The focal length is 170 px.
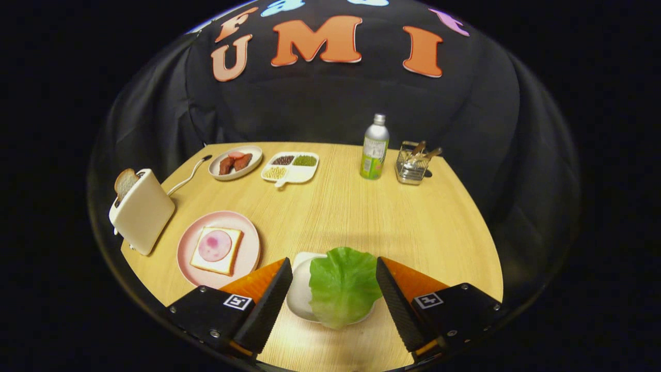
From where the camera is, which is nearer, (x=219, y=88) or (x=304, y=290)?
(x=304, y=290)

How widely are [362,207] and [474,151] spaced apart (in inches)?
26.06

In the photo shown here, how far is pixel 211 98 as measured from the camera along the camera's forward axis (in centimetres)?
64.1

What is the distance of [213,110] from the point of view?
0.722 m

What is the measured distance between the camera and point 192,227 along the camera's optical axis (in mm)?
267

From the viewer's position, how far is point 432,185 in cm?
43.5

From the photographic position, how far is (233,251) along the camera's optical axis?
247 millimetres

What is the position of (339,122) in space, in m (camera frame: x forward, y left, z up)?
(0.636, -0.016, 0.330)

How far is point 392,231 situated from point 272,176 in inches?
13.68

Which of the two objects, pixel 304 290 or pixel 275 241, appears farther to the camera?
pixel 275 241

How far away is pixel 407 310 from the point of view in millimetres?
61

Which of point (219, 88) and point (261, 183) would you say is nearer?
point (261, 183)

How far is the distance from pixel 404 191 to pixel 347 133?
1.318ft

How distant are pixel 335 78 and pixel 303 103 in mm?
179

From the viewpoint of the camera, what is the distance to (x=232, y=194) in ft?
1.351

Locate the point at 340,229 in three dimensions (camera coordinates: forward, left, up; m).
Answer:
(0.330, -0.009, -0.084)

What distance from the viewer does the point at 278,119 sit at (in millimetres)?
684
